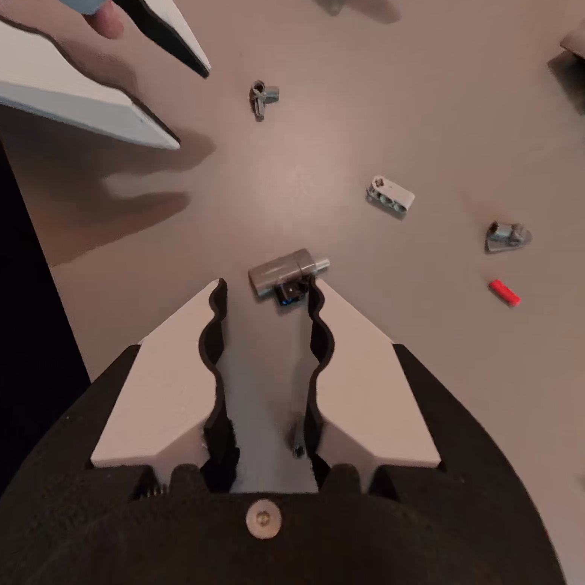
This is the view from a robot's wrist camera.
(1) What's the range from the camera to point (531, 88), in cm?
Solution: approx. 18.1 centimeters
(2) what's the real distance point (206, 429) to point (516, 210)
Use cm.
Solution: approx. 18.6 centimeters
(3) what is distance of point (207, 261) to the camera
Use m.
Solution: approx. 0.155 meters
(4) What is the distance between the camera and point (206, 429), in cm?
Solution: approx. 6.5 centimeters
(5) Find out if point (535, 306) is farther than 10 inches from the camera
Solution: no
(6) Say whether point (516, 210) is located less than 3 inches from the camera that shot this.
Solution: no
